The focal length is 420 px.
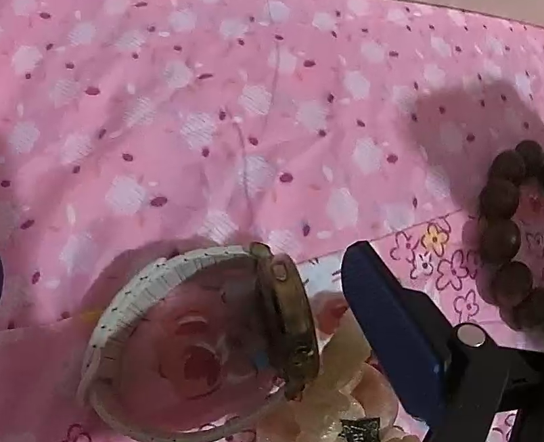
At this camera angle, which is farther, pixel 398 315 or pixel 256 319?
pixel 256 319

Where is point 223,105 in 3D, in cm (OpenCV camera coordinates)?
(-2.0, -4.9, 17.4)

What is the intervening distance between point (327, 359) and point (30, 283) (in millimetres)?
103

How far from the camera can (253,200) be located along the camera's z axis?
0.161 meters

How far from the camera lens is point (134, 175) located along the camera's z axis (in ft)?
0.505

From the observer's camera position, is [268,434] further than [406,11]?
No

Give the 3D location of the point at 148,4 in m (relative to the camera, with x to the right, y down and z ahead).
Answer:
(-0.062, -0.112, 0.190)

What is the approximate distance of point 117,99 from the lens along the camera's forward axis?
0.539 feet

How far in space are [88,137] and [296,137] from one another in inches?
3.43

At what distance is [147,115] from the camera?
0.540 ft

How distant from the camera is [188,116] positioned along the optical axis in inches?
6.63

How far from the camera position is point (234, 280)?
14.8 cm

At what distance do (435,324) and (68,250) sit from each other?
12.1cm

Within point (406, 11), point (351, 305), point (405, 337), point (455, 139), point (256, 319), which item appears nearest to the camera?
point (405, 337)

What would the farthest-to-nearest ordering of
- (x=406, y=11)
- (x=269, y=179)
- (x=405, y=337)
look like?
(x=406, y=11) → (x=269, y=179) → (x=405, y=337)

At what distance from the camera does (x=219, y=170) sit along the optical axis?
0.162 m

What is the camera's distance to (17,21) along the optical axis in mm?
165

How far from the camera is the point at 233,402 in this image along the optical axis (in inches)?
5.27

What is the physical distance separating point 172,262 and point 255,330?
0.127ft

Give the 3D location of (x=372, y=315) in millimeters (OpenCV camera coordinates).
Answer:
(26, 24, 101)

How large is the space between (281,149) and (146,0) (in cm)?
11.1

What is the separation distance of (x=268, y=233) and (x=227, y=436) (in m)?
0.076

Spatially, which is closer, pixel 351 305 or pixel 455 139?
pixel 351 305
